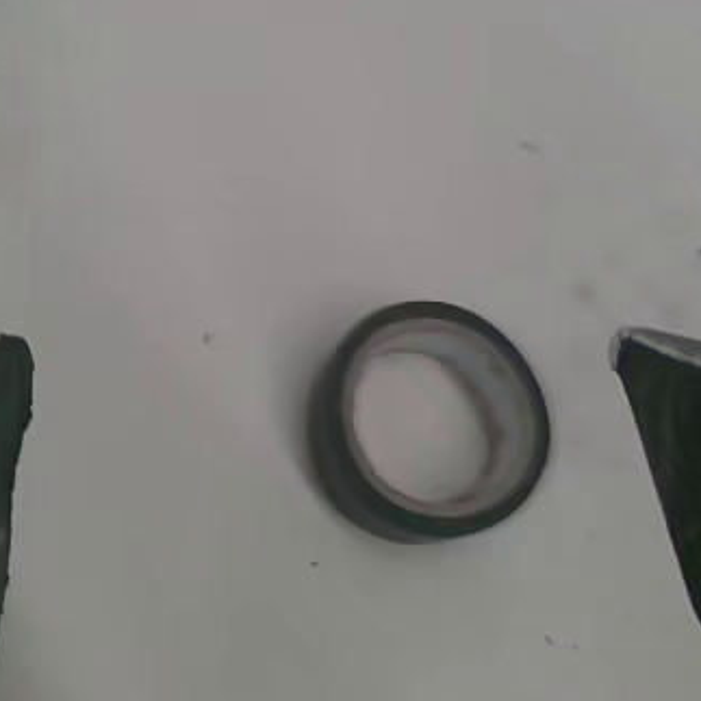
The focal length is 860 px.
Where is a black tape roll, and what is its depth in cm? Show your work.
Location: (443, 333)
Edges: (429, 302), (429, 539)
Size in the image = 539 - 302 = 237 px
Actual size ≈ 5.1 cm
Distance = focal length * actual size / size in the image = 860 * 5.1 / 237 = 18.5 cm
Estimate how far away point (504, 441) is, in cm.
18.2
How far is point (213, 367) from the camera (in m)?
0.18
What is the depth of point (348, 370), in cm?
17.8
